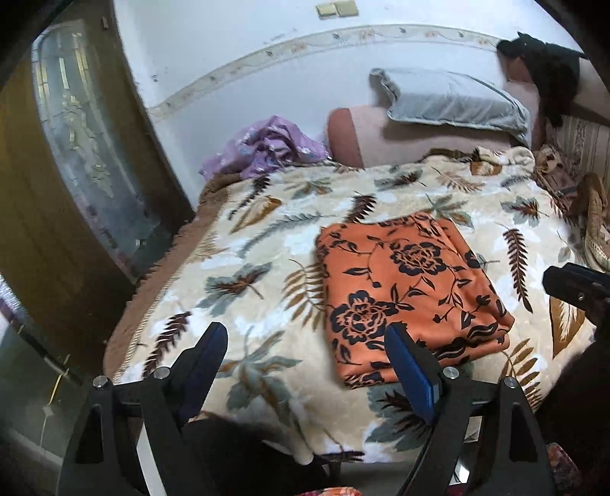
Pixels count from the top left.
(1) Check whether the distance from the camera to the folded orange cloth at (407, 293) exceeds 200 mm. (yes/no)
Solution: Yes.
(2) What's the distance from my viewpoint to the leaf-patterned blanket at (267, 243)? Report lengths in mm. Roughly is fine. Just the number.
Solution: 519
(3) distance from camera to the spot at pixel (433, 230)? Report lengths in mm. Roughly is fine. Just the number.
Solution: 333
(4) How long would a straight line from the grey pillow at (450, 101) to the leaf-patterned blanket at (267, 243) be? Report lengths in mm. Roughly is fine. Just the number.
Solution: 719
